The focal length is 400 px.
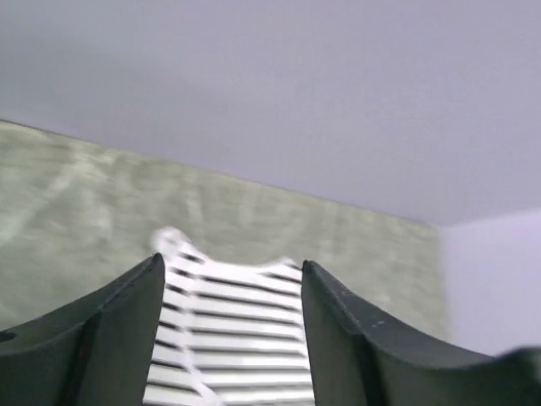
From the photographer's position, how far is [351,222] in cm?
62.1

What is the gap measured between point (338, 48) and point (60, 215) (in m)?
0.261

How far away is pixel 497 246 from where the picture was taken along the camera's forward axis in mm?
757

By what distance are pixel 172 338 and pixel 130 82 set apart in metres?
0.239

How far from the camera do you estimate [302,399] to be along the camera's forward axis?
478mm

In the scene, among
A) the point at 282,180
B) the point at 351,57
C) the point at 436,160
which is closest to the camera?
the point at 351,57

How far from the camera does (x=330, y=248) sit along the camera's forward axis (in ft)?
1.882

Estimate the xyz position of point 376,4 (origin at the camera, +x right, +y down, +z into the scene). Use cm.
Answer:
(5.9, -11.2, 23.3)

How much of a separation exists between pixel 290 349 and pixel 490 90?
34.2cm

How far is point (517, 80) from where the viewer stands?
0.313 meters

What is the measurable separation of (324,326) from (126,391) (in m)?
0.055

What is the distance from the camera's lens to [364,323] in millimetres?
88

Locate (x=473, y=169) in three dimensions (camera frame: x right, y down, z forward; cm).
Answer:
(24.8, -4.0, 50.4)

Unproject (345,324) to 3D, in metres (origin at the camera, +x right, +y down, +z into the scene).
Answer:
(0.016, 0.027, 0.088)

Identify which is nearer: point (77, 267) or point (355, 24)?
point (355, 24)

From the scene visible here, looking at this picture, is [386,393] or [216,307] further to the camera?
[216,307]

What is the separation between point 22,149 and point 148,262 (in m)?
0.266

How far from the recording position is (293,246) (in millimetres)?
523

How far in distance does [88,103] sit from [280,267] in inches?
11.45

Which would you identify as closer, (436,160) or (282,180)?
(436,160)

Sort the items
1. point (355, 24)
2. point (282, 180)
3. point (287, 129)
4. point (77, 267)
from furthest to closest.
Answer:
point (282, 180), point (287, 129), point (77, 267), point (355, 24)

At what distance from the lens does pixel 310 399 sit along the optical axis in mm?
487

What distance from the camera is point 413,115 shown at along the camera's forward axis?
0.361 metres
